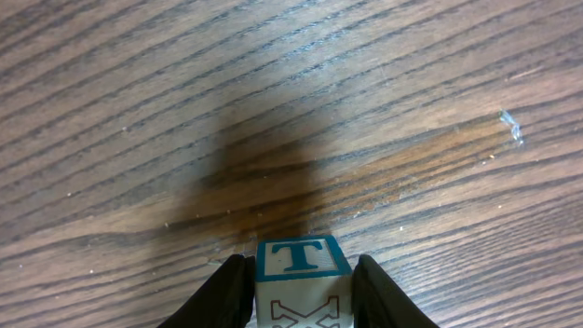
Query: If I'm looking through this camera, how far away is point (x=574, y=70)? Round it.
Result: Roughly 0.11m.
Query: Give the depth of point (x=35, y=191) relative to the camera. Round it.
Result: Roughly 0.11m.
Query: Report the depth value at point (x=434, y=141). Round it.
Result: Roughly 0.11m.
Query: Point (x=574, y=70) from point (x=157, y=222), distance? Round it.
Result: Roughly 0.17m.
